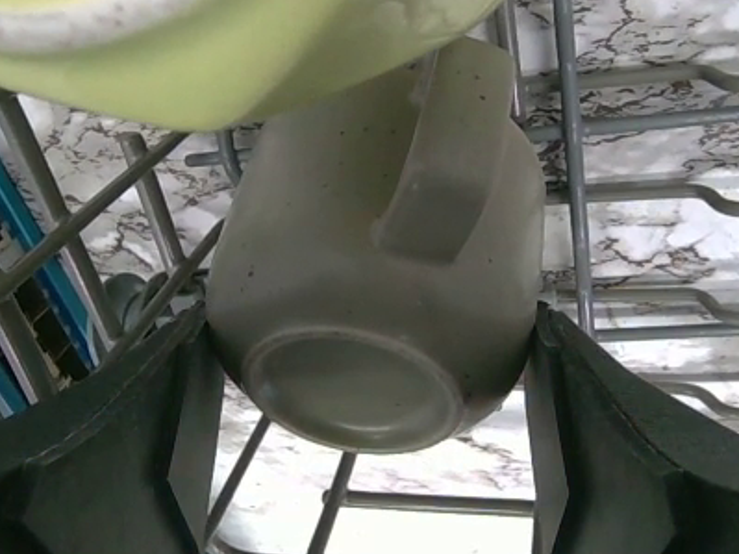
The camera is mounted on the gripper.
Measure how far the mug at (373,282) is from the gripper's fingertips. Tell me briefly.
Estimated at 1.3 inches.
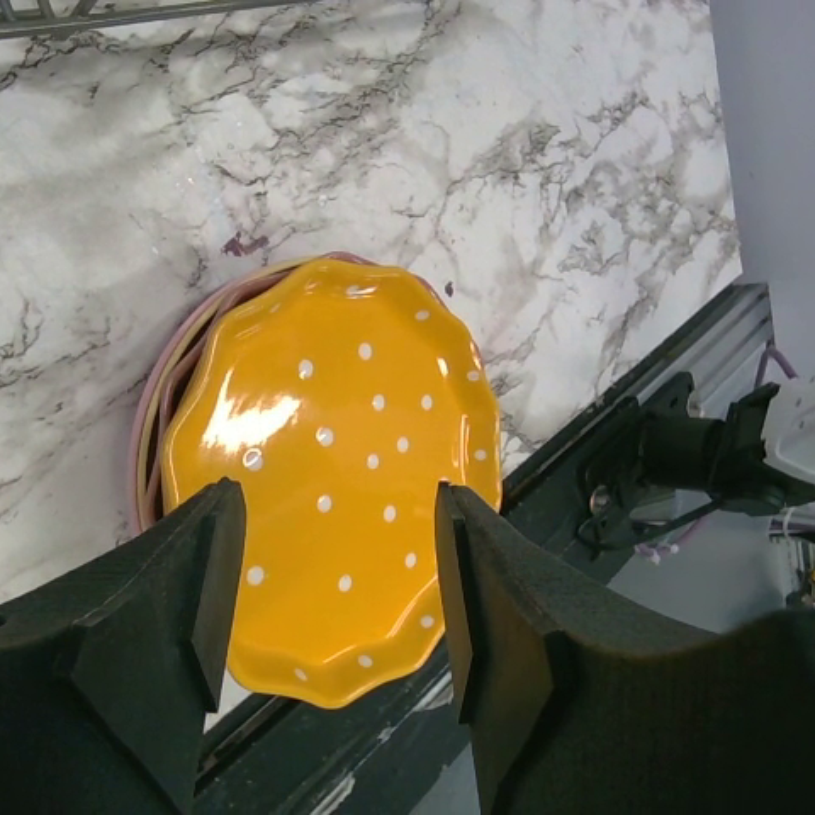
Measure how far the orange white-dotted scalloped plate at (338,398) is from the gripper's fingertips. Tell me briefly.
Estimated at 6.2 inches.
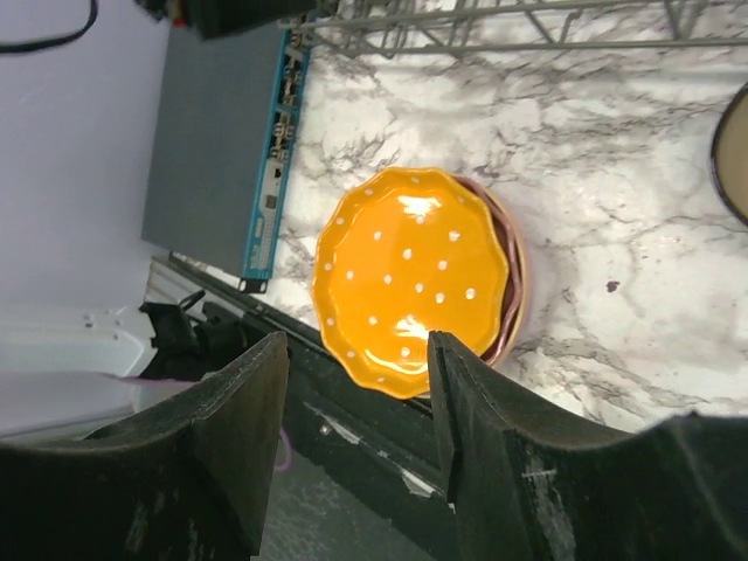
Measure how far the top plate at (411,265) is from the gripper's fingertips. Tell me briefly.
Estimated at 10.0 inches.
